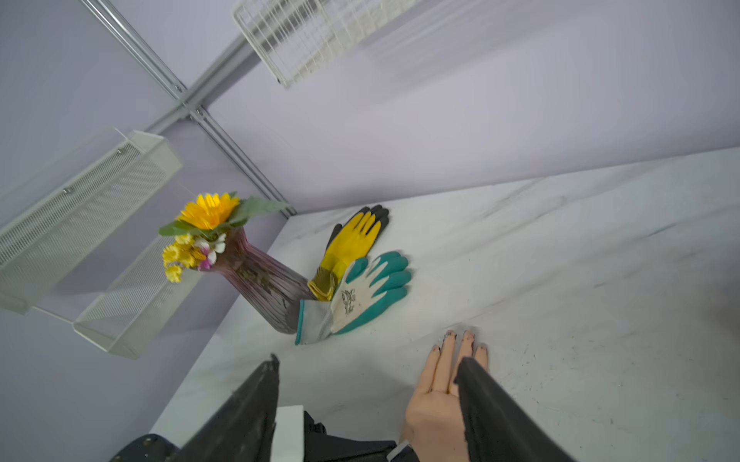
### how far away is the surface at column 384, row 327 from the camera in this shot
40.2 cm.

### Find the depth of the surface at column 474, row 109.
41.8 cm.

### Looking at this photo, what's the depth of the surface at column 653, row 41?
29.0 cm.

